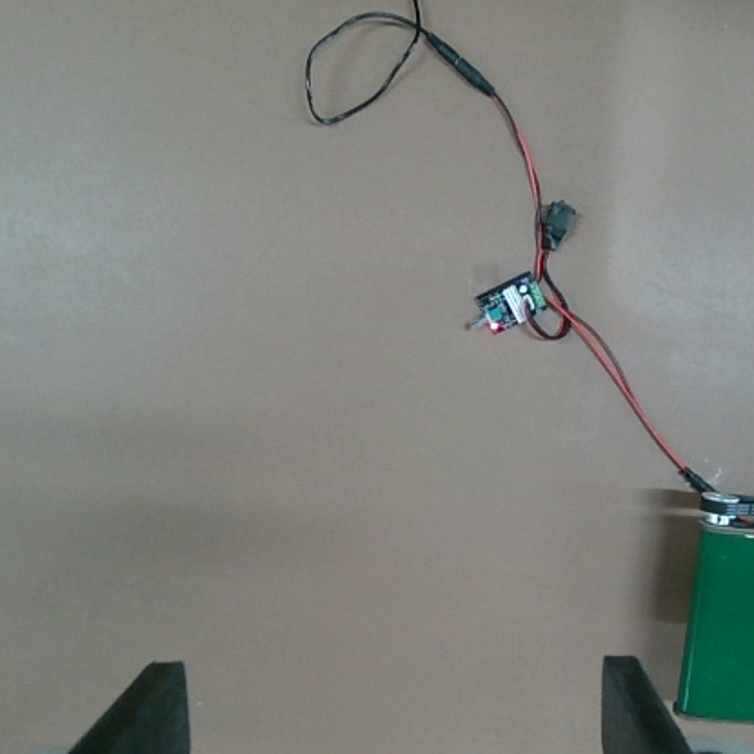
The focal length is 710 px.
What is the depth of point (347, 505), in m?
0.599
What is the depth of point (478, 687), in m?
0.618
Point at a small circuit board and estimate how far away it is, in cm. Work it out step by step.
Position in the image: (507, 302)
Endpoints: (470, 324), (540, 289)
Size in the image = sqrt((540 - 470)**2 + (324 - 289)**2) = 78 px
Real size ~ 6.4 cm
Distance from the camera = focal length * real size / size in the image = 710 * 6.4 / 78 = 58.3 cm
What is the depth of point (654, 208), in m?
0.582
